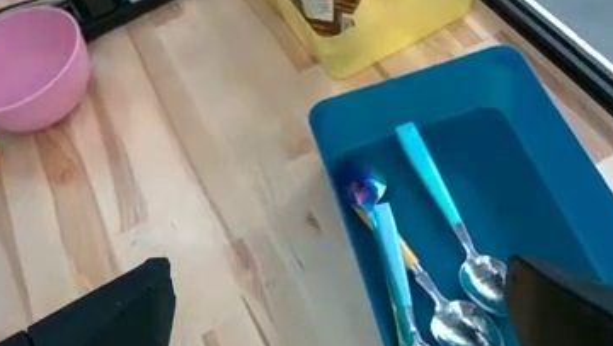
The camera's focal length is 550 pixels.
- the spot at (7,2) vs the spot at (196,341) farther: The spot at (7,2)
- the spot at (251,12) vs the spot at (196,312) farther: The spot at (251,12)
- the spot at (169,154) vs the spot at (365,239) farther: The spot at (169,154)
